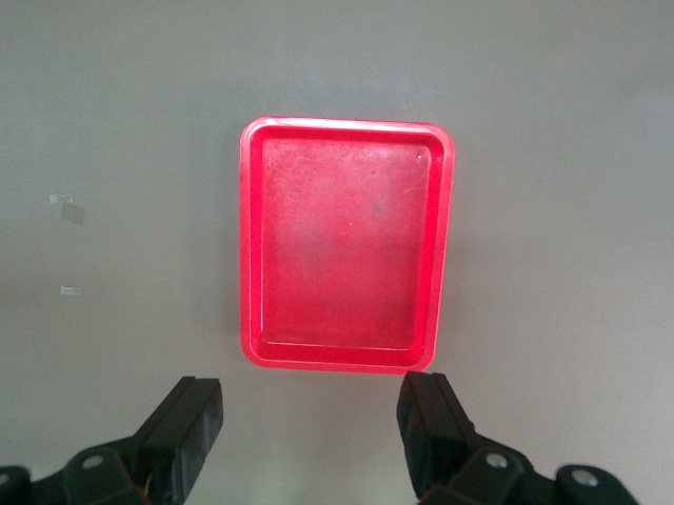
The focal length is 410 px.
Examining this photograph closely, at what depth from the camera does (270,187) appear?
0.538 m

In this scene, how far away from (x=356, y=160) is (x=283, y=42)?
170 mm

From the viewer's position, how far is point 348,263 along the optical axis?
21.91 inches

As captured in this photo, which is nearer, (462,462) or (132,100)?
(462,462)

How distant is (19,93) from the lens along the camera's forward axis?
52.4 cm

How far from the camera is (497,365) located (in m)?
0.583

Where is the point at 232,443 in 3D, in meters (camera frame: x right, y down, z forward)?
(-0.165, 0.291, 0.622)

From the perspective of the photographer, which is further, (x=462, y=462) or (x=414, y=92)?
(x=414, y=92)

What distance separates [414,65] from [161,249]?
1.355 ft

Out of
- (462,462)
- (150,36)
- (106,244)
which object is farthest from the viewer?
(106,244)

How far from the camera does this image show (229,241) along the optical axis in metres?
0.557

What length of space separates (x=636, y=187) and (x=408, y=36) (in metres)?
0.354

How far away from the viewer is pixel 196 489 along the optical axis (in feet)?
2.106

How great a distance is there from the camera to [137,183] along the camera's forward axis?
0.544 metres

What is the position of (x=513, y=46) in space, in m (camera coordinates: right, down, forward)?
(0.213, -0.255, 0.495)

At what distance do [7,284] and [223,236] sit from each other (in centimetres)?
32.6

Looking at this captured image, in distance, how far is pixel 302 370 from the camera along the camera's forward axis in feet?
1.947

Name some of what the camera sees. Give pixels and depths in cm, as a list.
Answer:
- red tray [250,210]: 51.9 cm
